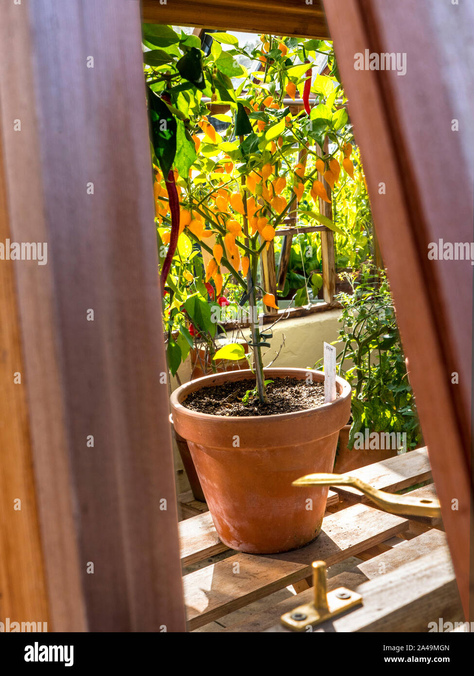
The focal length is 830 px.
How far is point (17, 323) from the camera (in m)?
0.655
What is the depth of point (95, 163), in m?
0.656
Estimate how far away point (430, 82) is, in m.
0.633
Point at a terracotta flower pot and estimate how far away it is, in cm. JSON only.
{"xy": [262, 464], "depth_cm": 108.8}
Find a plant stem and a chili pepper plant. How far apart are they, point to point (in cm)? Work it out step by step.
Plant stem: at (254, 304), depth ~ 121.5 cm
Chili pepper plant: at (235, 168), depth ~ 110.8 cm
Offset in the image plane ~ 17.9 cm
Depth offset = 121.5 - 110.8 = 10.7 cm
Distance = sqrt(offset in the image plane**2 + depth offset**2) = sqrt(17.9**2 + 10.7**2) = 20.9 cm
